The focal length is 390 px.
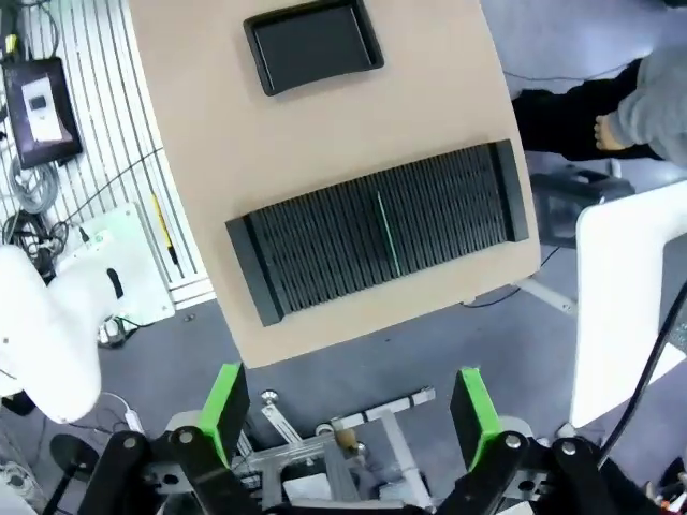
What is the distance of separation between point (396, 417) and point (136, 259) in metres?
1.51

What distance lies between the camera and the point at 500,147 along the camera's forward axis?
0.59 meters

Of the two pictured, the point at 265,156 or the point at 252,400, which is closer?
the point at 265,156

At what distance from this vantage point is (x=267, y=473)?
59.91 inches

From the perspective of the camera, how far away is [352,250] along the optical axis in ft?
2.02

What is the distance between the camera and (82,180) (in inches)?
25.70

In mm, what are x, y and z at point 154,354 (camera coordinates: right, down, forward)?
(-863, 394, 1561)

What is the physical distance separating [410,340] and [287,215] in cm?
125.8

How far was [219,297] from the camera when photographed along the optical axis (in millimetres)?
620

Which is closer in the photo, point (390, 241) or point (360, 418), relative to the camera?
point (390, 241)

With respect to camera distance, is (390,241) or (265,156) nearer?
(265,156)

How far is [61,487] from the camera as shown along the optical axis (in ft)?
4.39

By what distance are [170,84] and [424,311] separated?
1.931 feet

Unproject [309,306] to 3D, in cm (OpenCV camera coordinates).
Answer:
(-5.7, 6.4, 62.6)

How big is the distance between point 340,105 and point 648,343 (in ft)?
3.39

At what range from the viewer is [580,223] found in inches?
27.80

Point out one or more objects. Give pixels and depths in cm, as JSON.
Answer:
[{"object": "long black ribbed rack", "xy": [323, 252], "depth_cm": 60.9}]

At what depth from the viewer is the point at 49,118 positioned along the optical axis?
1.847 ft
